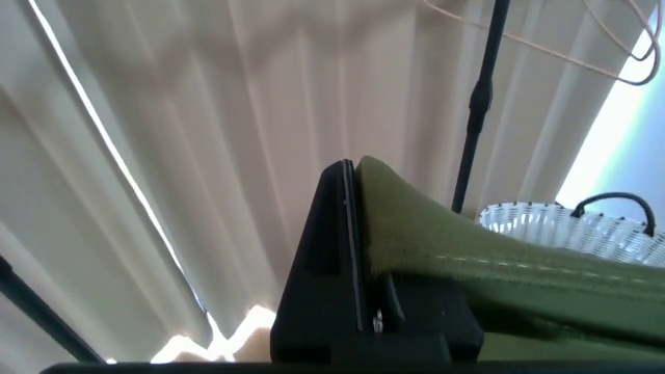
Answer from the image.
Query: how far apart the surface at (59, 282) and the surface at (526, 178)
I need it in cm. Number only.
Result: 139.9
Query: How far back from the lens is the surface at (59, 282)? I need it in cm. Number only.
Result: 74.7
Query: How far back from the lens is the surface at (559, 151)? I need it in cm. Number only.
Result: 116.5
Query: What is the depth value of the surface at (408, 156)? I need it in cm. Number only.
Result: 91.1
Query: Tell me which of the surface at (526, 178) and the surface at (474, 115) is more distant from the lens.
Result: surface at (526, 178)
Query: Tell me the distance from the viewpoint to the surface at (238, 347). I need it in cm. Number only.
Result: 106.2
